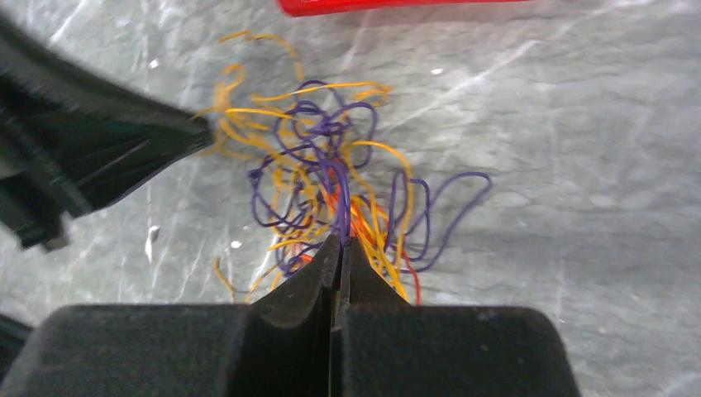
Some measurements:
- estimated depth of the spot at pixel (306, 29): 20.9 centimetres
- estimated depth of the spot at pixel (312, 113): 21.5 centimetres
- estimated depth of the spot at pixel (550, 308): 18.1 centimetres
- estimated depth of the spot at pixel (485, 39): 17.5 centimetres
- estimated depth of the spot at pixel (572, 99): 16.5 centimetres
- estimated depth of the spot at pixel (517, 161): 17.8 centimetres
